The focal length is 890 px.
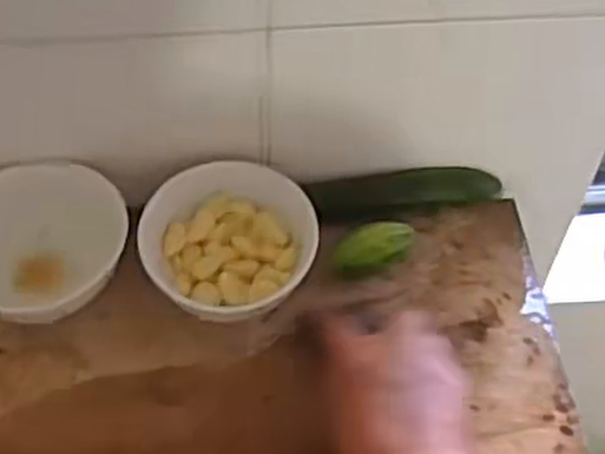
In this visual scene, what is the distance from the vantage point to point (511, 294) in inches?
23.65

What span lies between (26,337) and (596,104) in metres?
0.41

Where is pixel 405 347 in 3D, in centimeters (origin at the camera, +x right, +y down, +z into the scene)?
(6.1, 7.0, 53.7)

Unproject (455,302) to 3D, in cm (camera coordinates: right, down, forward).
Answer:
(10.3, 4.9, 60.2)

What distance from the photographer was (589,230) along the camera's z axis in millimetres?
885

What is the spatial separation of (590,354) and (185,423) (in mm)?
774

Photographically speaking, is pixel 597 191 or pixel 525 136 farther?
pixel 597 191

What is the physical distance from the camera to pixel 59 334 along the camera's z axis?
1.885ft

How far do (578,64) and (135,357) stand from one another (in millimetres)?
349

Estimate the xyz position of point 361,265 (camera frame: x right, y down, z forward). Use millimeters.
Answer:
(40, 24, 595)

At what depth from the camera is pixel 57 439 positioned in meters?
0.55

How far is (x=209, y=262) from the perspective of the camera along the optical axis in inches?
23.37

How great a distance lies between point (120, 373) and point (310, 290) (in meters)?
0.13

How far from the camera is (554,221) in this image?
0.69 metres

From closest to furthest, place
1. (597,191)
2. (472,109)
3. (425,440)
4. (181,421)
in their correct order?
(425,440) → (181,421) → (472,109) → (597,191)

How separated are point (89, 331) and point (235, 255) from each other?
0.10 meters

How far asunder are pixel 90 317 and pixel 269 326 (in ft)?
0.37

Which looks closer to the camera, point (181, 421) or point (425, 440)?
point (425, 440)

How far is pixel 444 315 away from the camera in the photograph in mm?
593

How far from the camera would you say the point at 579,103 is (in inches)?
24.25

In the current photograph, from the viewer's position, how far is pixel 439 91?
622mm

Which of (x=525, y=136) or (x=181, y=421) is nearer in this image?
(x=181, y=421)

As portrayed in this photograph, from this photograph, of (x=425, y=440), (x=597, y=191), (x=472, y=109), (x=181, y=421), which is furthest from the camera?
(x=597, y=191)
